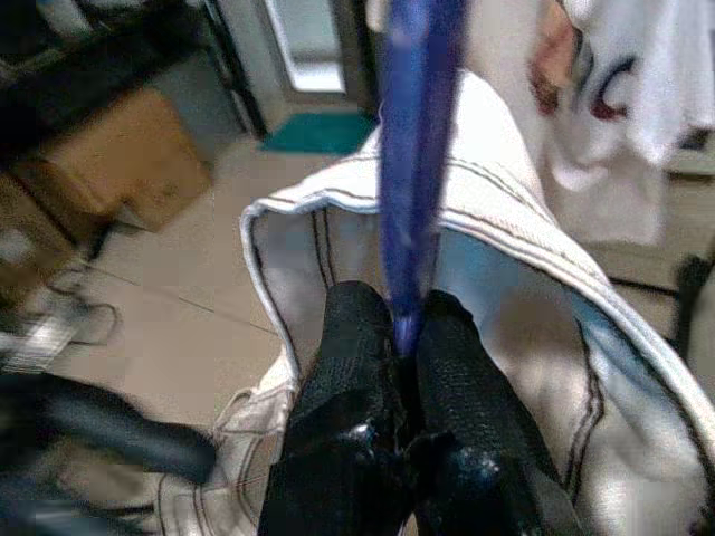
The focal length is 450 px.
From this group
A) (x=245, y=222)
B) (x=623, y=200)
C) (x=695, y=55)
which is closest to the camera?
(x=245, y=222)

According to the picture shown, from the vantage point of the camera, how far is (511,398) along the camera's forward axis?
6.3 cm

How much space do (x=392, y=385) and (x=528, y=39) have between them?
724 mm

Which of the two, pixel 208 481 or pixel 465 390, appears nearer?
pixel 465 390

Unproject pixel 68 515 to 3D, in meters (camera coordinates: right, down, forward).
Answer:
(-0.086, 0.075, 0.135)

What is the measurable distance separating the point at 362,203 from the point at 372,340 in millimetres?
40

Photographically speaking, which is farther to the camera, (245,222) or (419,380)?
(245,222)

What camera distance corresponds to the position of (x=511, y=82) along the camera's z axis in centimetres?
73.0

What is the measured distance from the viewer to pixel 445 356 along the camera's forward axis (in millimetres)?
68

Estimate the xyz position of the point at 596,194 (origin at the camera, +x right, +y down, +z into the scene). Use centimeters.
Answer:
(41.4, -11.8, 78.0)

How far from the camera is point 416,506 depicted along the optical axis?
63 millimetres

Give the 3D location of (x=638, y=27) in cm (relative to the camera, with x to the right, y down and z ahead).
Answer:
(37.3, -31.3, 59.7)

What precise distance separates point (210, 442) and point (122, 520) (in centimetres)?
3.4

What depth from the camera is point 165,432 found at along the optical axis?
0.161 metres

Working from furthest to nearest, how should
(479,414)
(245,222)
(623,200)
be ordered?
(623,200)
(245,222)
(479,414)

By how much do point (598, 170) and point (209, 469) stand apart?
30.67 inches

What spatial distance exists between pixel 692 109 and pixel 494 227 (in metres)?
0.665

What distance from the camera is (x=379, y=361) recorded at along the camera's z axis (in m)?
0.067

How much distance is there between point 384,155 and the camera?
62mm

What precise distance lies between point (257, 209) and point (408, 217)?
0.065 metres

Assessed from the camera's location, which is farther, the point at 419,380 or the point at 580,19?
the point at 580,19

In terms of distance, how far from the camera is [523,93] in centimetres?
71.9

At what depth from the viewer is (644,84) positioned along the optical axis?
1.919 ft
